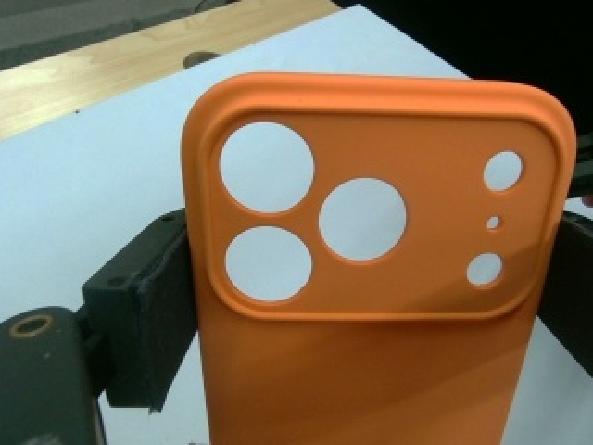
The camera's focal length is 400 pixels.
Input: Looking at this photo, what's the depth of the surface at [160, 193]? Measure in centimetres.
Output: About 31.6 cm
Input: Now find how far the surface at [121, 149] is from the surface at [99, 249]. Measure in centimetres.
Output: About 9.4 cm
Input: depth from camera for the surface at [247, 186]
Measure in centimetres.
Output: About 33.5 cm
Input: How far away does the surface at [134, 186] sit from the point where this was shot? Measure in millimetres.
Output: About 315 mm
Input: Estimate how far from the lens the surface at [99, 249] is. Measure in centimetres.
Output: About 28.1 cm
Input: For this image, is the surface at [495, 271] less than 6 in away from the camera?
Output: No
